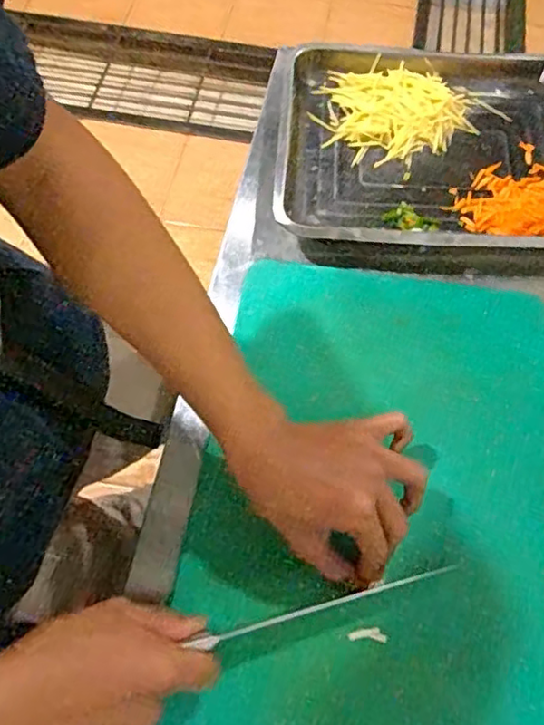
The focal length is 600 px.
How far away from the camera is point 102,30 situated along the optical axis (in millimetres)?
1617

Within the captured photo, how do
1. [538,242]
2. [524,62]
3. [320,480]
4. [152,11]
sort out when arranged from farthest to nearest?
[152,11] > [524,62] > [538,242] > [320,480]

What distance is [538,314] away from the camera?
54.5 centimetres

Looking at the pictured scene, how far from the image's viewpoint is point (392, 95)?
0.626 m

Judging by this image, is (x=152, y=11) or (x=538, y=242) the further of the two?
(x=152, y=11)

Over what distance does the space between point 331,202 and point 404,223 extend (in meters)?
0.081

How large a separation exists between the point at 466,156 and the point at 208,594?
482mm

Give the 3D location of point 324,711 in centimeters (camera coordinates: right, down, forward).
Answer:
(4.5, 23.7, 50.1)

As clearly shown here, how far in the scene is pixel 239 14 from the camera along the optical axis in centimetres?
163.3

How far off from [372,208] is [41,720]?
0.459m

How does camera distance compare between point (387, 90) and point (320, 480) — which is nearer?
point (320, 480)

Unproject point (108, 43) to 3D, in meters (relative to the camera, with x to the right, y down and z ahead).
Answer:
(-0.454, -0.896, 1.609)

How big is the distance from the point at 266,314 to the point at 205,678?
0.272 meters

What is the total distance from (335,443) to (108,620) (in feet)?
0.590

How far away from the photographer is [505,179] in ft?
1.974

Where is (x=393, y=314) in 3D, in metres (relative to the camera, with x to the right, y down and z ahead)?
(0.120, -0.051, 0.577)

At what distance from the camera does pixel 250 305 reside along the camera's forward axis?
580mm

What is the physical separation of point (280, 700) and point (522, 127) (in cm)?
58.6

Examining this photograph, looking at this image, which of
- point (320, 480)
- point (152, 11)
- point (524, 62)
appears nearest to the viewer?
point (320, 480)

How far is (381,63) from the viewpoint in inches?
24.75

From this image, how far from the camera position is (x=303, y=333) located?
22.74 inches

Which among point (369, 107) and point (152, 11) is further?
point (152, 11)

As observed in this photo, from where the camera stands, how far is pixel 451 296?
56.7 centimetres
